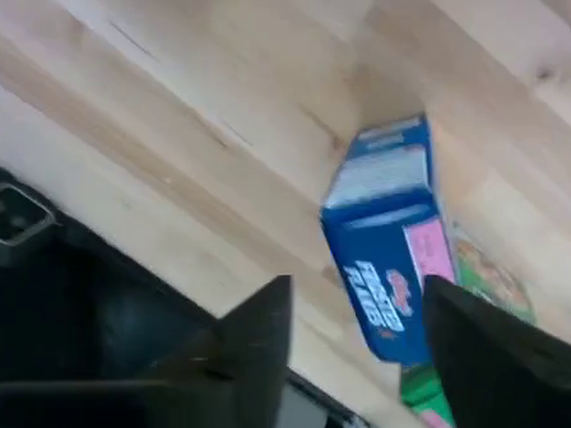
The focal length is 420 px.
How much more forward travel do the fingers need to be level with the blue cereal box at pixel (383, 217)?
1.4 inches
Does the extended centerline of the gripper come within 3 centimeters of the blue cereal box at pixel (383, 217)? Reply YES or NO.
YES
